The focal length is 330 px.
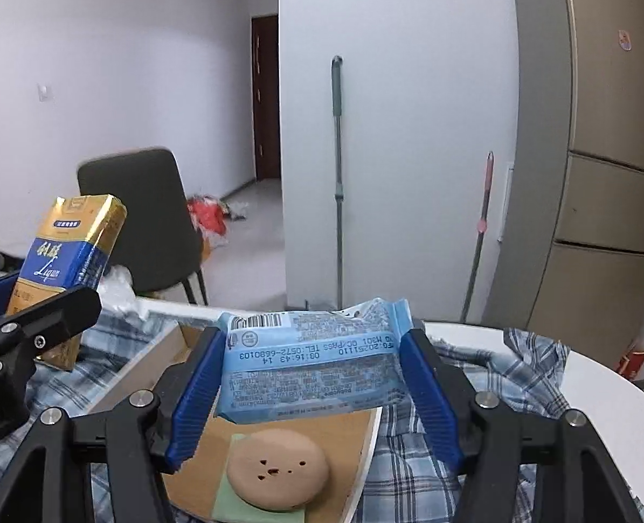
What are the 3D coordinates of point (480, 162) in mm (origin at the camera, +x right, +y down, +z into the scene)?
(629, -382, 1155)

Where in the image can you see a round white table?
[635, 427]

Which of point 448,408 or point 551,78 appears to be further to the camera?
point 551,78

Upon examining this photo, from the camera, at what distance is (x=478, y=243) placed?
97.7cm

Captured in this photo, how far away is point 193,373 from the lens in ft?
0.285

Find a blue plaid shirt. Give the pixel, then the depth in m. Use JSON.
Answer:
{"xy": [420, 508], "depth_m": 0.207}

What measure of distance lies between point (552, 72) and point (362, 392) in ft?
3.485

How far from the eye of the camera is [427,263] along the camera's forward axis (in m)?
1.382

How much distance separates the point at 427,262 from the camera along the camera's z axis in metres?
1.380

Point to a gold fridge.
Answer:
[608, 131]

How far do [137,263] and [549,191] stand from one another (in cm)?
136.0

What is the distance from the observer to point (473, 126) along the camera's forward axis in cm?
110.3

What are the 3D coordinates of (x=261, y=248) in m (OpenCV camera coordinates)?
(-0.453, -0.099, 2.443)

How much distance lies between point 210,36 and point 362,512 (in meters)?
3.526

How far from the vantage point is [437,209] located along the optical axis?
1274mm

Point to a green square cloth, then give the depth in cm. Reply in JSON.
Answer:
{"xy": [231, 508], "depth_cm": 19.8}

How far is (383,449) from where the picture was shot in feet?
0.868

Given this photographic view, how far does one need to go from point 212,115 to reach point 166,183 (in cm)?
236.5

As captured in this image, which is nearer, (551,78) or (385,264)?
(551,78)

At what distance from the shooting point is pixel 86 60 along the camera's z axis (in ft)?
4.305

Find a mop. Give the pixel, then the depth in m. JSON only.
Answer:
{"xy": [339, 168], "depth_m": 1.271}

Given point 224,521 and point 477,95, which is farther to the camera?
point 477,95

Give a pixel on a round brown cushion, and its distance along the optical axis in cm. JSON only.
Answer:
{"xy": [278, 468], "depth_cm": 22.5}
